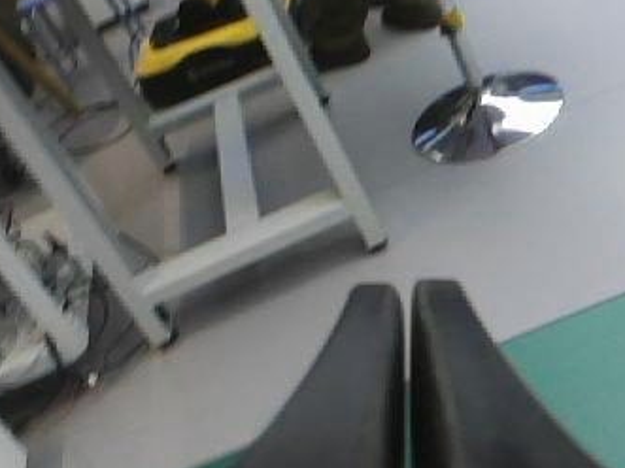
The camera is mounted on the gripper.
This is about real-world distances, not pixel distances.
straight-line distance point (227,321) to point (333,31)	145 centimetres
farther object (point (152,348) | point (274,170))	point (274,170)
depth at point (523,440)	8 centimetres
